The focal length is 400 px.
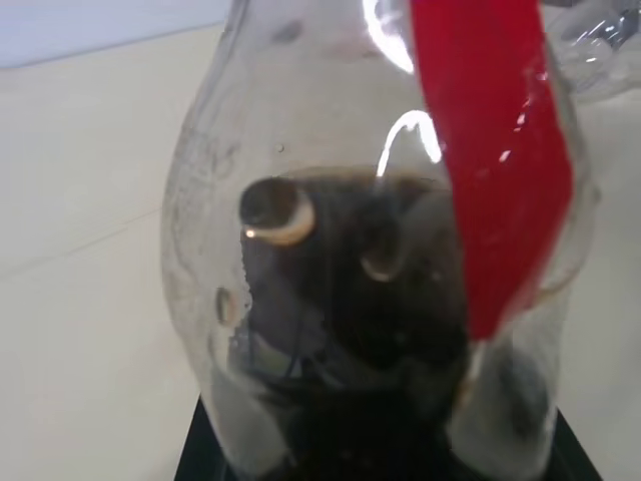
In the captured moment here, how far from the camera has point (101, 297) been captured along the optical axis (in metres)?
0.21

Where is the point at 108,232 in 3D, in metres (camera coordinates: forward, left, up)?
(0.244, 0.132, 0.004)

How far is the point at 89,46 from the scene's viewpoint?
1.769ft

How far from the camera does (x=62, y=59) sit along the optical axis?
0.50 metres

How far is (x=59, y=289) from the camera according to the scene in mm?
212

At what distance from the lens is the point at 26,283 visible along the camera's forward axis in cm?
21.8

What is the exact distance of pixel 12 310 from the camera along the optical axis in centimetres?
20.5

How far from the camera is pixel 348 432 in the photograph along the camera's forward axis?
2.46 inches

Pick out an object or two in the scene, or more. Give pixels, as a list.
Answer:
- red label [495,149]
- drink [351,291]

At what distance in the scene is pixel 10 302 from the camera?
209mm
